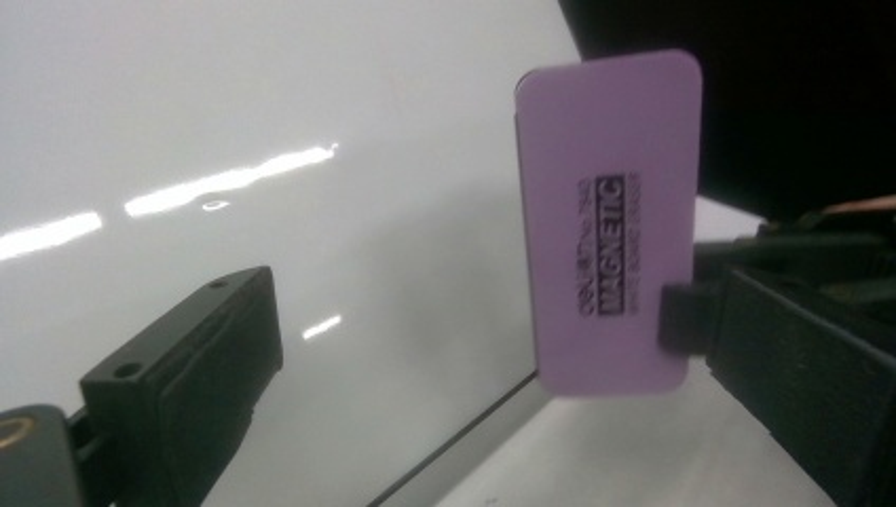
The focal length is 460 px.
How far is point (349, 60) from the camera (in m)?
0.20
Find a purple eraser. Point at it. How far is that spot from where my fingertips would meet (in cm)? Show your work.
Where the fingertips would meet: at (489, 279), depth ≈ 11.2 cm
Purple eraser: at (607, 110), depth ≈ 12.7 cm
Ahead = object depth - fingertip depth = 12.7 - 11.2 = 1.5 cm
Right of the fingertips ≈ 3.4 cm
Down from the fingertips ≈ -4.6 cm
Straight-line distance = √(ahead² + right² + down²) = √(1.5² + 3.4² + (-4.6)²) = 5.9 cm
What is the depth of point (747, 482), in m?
0.22
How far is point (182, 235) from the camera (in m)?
0.15
